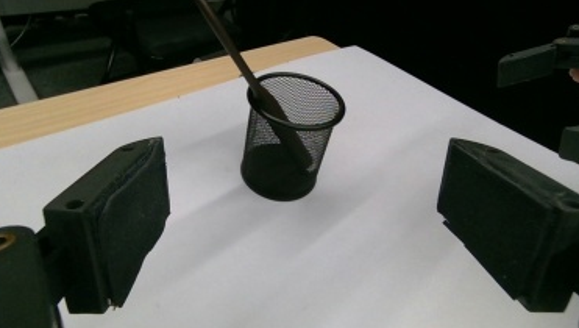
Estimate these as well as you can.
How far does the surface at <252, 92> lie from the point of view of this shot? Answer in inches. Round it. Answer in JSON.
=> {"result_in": 12}
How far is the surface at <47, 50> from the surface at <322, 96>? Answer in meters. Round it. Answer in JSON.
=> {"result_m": 1.79}
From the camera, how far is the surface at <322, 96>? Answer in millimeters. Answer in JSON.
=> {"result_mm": 336}
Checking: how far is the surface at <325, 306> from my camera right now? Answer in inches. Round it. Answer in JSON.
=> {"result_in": 11}
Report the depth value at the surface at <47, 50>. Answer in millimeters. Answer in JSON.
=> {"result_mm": 1582}
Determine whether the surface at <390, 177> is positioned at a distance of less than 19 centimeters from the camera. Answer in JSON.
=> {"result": false}
